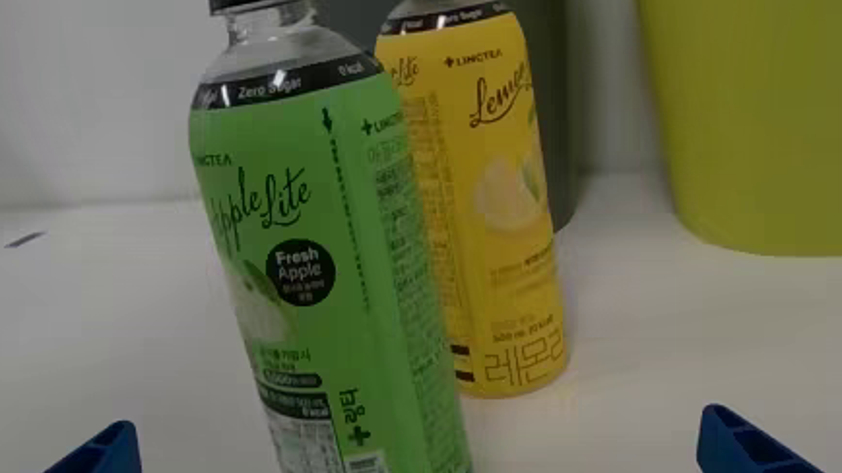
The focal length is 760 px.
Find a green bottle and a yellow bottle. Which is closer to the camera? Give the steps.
Green bottle: pixel (332, 274), depth ≈ 20.6 cm
Yellow bottle: pixel (474, 194), depth ≈ 30.6 cm
Depths: 20.6 < 30.6
Answer: green bottle
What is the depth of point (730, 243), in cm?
43.7
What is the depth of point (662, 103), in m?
0.452
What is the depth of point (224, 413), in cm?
37.1
